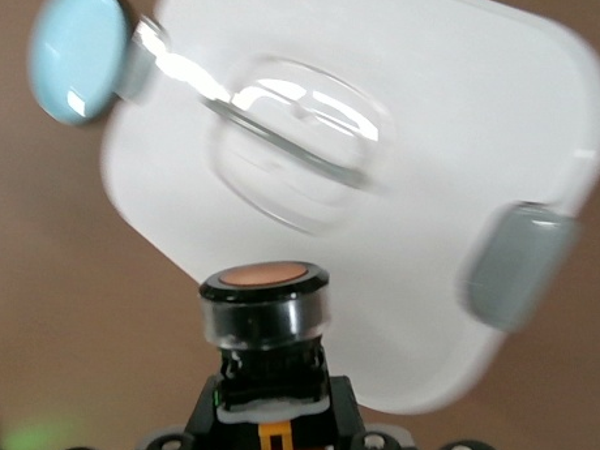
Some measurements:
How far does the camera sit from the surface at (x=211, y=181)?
about 14.0 in
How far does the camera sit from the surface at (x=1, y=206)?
about 29.6 in
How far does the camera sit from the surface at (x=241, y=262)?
about 13.4 in
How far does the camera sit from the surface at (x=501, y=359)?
about 15.5 in
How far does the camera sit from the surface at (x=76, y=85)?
about 26.0 in
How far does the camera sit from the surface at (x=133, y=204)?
about 15.5 in
